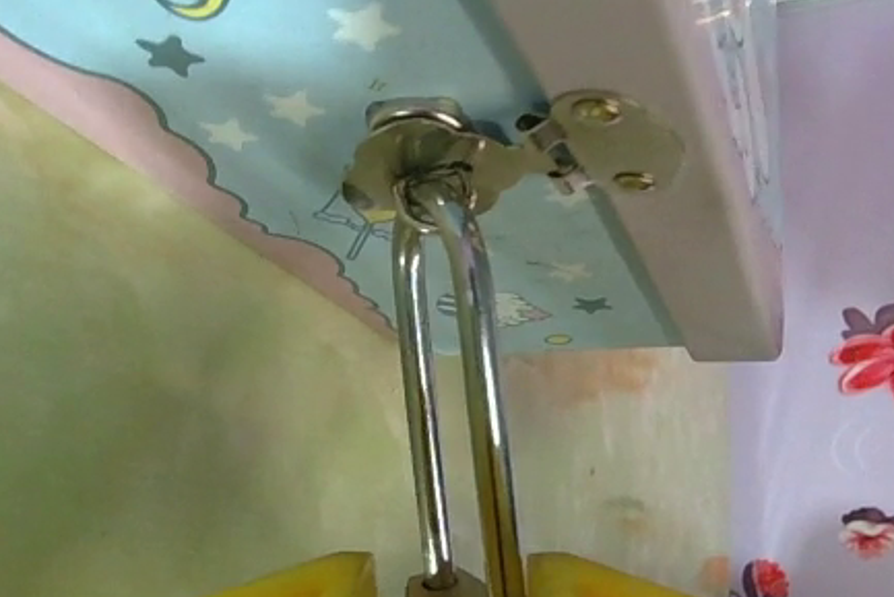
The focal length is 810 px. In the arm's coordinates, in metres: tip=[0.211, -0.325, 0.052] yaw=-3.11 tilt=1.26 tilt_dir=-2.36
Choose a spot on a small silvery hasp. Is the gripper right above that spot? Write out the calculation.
Small silvery hasp: pixel (438, 149)
Where the gripper would land: (173, 524)
Gap right in the image ≈ -0.012 m (measured in the arm's xy plane; from this camera angle, the point appears right of the landing spot)
Gap up in the image ≈ 0.043 m
Image right, in the arm's axes = (cos(yaw), sin(yaw)) = (cos(-3.11), sin(-3.11)) = (-1.000, -0.032)
Image up, in the arm's axes = (-sin(yaw), cos(yaw)) = (0.032, -1.000)
Move = gap right * image right + gap up * image up = -0.012 * (-1.000, -0.032) + 0.043 * (0.032, -1.000) = (0.013, -0.043) m
Target = tip + move = (0.211, -0.325) + (0.013, -0.043) = (0.224, -0.368) m
Length of the move = sqrt(0.013^2 + (-0.043)^2) = 0.045 m
Lined up (within 0.02 m)? 0.045 >= 0.02, so no
